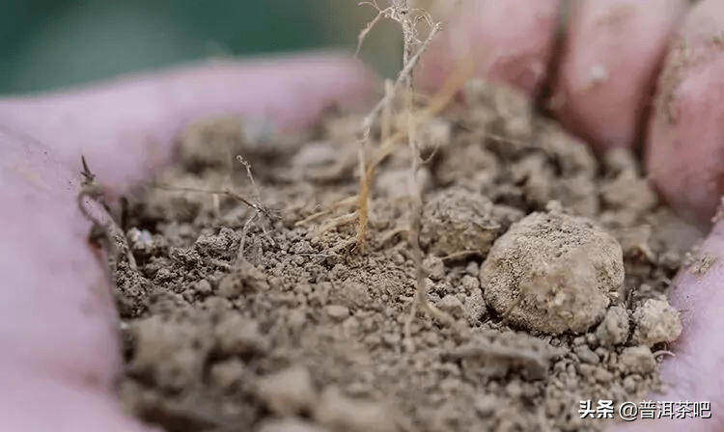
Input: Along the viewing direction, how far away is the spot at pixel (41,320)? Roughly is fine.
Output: Roughly 13 centimetres
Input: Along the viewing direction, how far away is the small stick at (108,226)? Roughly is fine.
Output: Roughly 14 centimetres
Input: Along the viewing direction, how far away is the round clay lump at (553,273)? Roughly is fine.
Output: Roughly 14 centimetres
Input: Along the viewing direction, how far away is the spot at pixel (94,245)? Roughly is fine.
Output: Roughly 14 centimetres
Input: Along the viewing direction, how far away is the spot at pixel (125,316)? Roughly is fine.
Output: Roughly 14 centimetres
